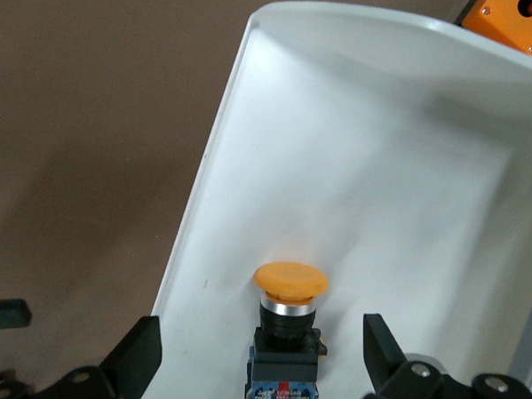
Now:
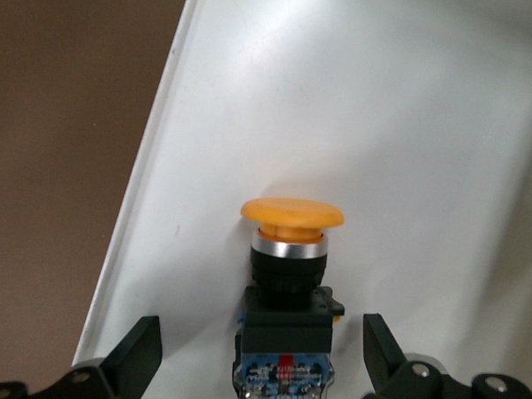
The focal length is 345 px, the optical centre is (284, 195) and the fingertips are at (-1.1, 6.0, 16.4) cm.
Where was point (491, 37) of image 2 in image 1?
[449, 134]
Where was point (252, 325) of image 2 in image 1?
[259, 362]
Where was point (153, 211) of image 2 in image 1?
[187, 269]
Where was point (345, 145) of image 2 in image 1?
[331, 221]
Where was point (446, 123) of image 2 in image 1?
[413, 201]
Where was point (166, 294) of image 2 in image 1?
[195, 331]
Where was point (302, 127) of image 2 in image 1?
[299, 208]
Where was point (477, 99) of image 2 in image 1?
[439, 181]
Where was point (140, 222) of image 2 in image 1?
[178, 278]
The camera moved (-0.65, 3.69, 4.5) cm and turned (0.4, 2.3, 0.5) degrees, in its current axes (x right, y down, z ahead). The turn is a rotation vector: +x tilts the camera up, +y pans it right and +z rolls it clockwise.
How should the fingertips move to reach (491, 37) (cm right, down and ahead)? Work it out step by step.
Match in image 1: (449, 134)
Lens distortion: small
Without the rotation = (449, 134) rotated by (-0.4, -2.3, -0.5) degrees = (432, 136)
Parallax in y = 136 - 37 = 99 px
Pixels from centre = 136 - 195 = -59 px
Depth = (focal length · move down - pixels from centre · move ahead) / parallax = (345 · 3.69 - (-59) · 4.5) / 99 = (1273.05 - (-265.5)) / 99 = 1538.55 / 99 = 15.5 cm
Right of the camera = (x - centre x) · depth / focal length = (491 - 284) · 15.5 / 345 = 9.3 cm
Down from the camera = (y - centre y) · depth / focal length = (37 - 195) · 15.5 / 345 = -7.1 cm
Offset = (right, down, depth) - fingertips = (9.3, -7.1, 15.5) - (-1.1, 6.0, 16.4) = (10.4, -13.1, -0.9) cm
Between the fingers? no
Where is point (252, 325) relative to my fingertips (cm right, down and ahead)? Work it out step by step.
Match in image 1: (259, 362)
Lens distortion: small
Without the rotation = (259, 362) rotated by (-0.4, -2.3, -0.5) degrees = (246, 366)
Parallax in y = 366 - 325 = 41 px
Pixels from centre = 366 - 195 = 171 px
Depth = (focal length · move down - pixels from centre · move ahead) / parallax = (345 · 3.69 - 171 · 4.5) / 41 = (1273.05 - 769.5) / 41 = 503.55 / 41 = 12.3 cm
Right of the camera = (x - centre x) · depth / focal length = (252 - 284) · 12.3 / 345 = -1.1 cm
Down from the camera = (y - centre y) · depth / focal length = (325 - 195) · 12.3 / 345 = 4.6 cm
Offset = (right, down, depth) - fingertips = (-1.1, 4.6, 12.3) - (-1.1, 6.0, 16.4) = (0.0, -1.4, -4.1) cm
Between the fingers? no
